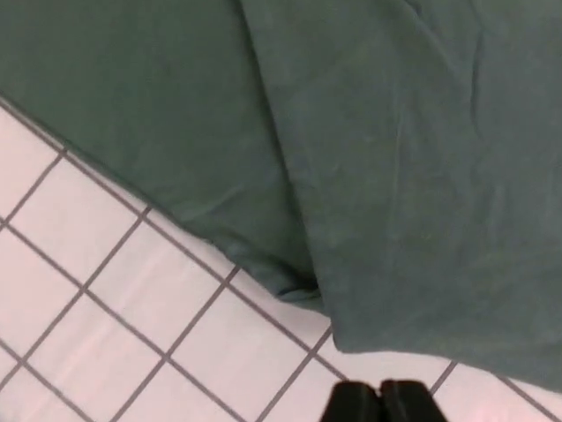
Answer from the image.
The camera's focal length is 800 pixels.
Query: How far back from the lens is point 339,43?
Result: 35.4 centimetres
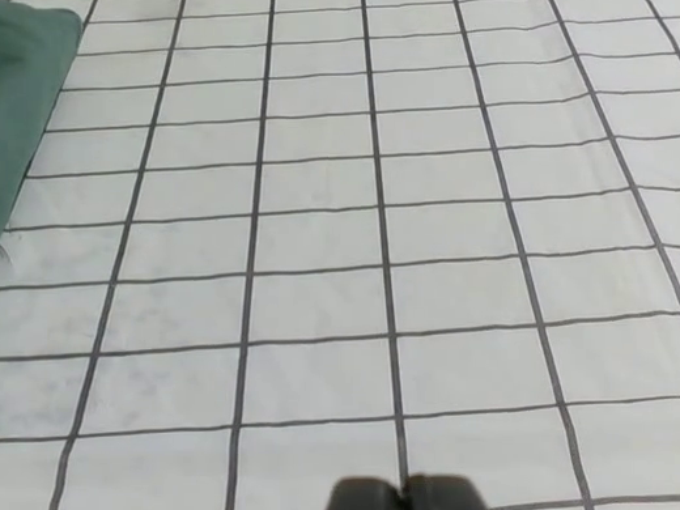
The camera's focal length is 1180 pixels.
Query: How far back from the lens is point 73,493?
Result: 33.4 centimetres
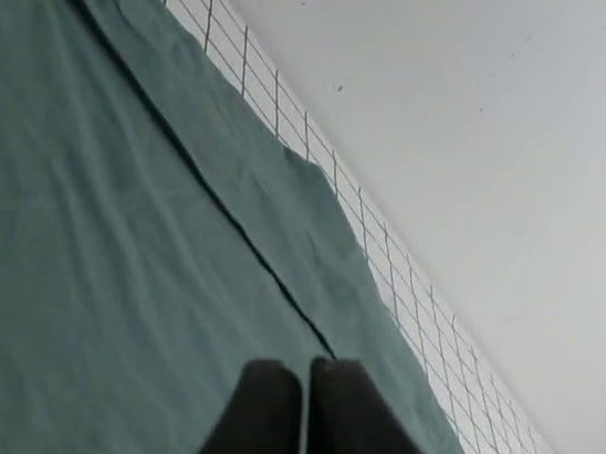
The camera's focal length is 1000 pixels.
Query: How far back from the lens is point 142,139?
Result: 47.1 centimetres
